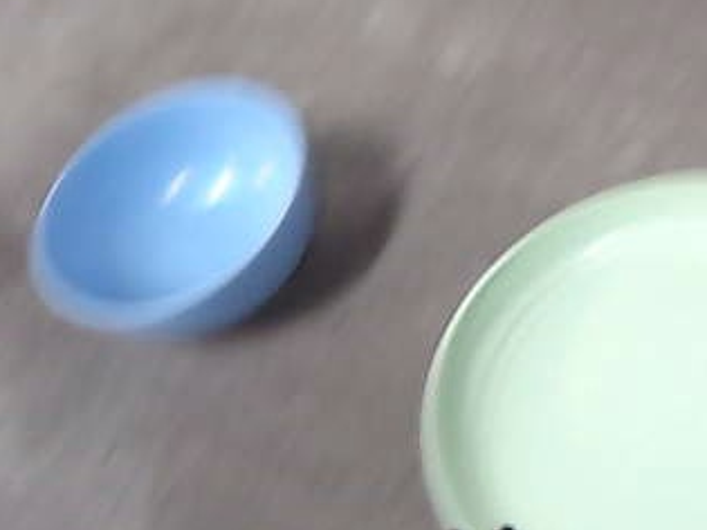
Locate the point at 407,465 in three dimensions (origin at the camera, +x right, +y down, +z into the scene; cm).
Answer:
(2.2, 8.3, 41.3)

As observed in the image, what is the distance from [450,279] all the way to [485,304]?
41mm

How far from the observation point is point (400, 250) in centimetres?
48.0

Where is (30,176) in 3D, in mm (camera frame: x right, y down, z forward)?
(-184, -50, 614)

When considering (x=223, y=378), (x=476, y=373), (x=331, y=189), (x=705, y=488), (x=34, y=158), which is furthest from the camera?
(x=34, y=158)

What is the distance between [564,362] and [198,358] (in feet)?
0.59

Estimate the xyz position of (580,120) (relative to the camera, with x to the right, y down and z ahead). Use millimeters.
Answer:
(109, -70, 484)

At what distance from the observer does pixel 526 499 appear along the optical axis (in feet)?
1.25

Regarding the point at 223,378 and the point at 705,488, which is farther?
the point at 223,378

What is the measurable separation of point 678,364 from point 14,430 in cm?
31.5

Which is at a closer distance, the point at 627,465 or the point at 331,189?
the point at 627,465

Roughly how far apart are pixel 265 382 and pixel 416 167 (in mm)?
131

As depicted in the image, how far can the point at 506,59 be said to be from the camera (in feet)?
1.72

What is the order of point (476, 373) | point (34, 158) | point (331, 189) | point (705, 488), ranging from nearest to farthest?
point (705, 488), point (476, 373), point (331, 189), point (34, 158)

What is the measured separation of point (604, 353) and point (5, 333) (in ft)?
1.03

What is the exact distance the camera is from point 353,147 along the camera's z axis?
532 millimetres

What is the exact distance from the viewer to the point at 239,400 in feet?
1.53

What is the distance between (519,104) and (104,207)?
0.696 feet

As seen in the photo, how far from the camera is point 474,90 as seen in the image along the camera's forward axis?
52.1cm

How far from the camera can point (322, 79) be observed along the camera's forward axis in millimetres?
570

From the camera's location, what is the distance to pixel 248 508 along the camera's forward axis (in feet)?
1.41

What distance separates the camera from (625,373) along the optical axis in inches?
15.55
